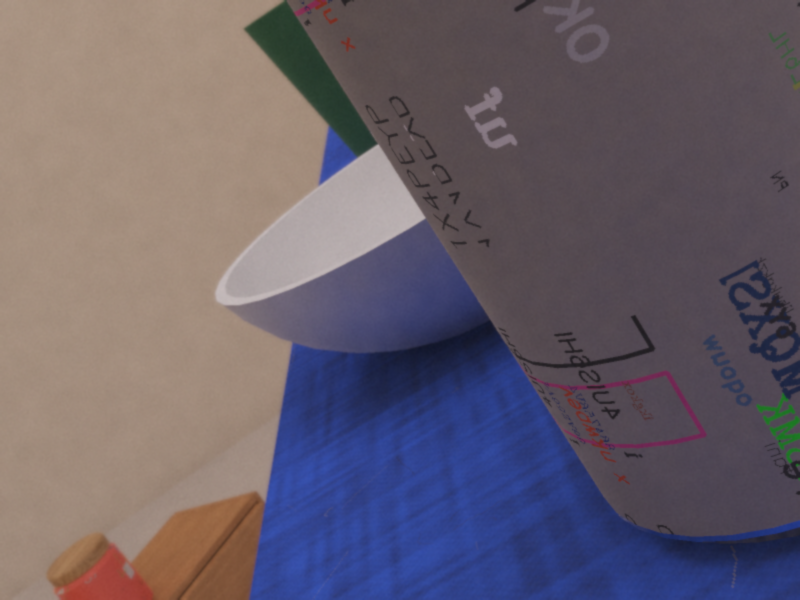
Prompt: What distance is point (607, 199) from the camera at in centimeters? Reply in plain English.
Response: The depth is 13 centimeters.

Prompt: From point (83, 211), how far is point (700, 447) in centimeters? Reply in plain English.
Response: Best guess: 306 centimeters.

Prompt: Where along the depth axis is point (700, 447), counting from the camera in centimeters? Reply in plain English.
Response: The depth is 14 centimeters.

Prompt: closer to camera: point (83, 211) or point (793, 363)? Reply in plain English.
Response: Point (793, 363), it seems.

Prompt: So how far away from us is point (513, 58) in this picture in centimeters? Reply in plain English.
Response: It's about 13 centimeters away.

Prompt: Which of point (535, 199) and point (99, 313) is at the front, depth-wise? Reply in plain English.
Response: The nearer one is point (535, 199).

